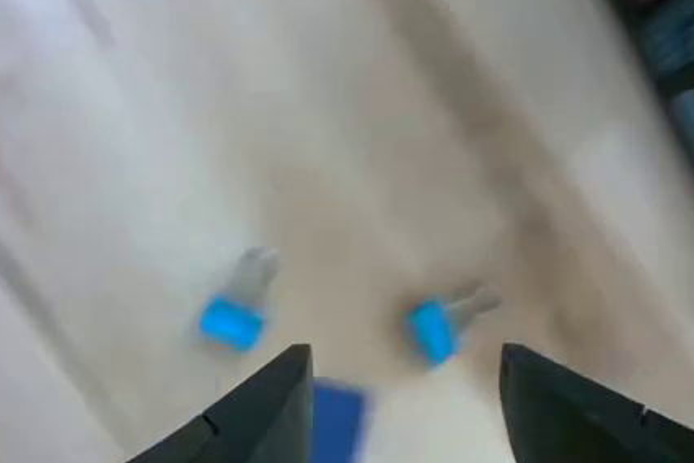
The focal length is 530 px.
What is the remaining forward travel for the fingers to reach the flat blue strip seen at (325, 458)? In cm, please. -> 2.3 centimeters
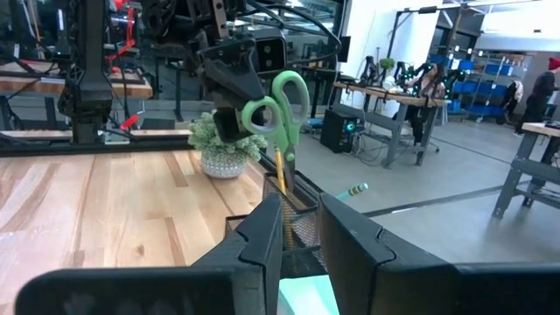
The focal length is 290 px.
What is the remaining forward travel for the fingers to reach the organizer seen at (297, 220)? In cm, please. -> 18.9 centimeters
